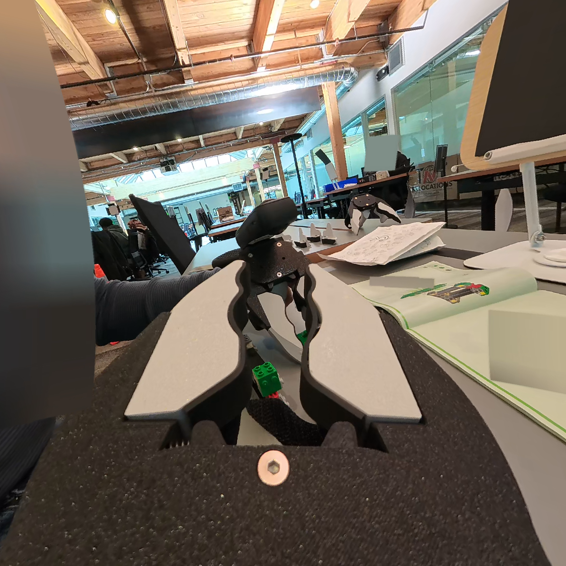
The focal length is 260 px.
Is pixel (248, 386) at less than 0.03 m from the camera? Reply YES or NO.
NO
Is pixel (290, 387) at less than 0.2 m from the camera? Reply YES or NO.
NO
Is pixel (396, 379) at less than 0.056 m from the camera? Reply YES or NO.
NO
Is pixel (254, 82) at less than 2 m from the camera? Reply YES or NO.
NO
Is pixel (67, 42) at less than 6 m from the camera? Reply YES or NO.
YES
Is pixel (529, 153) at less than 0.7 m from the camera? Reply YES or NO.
YES
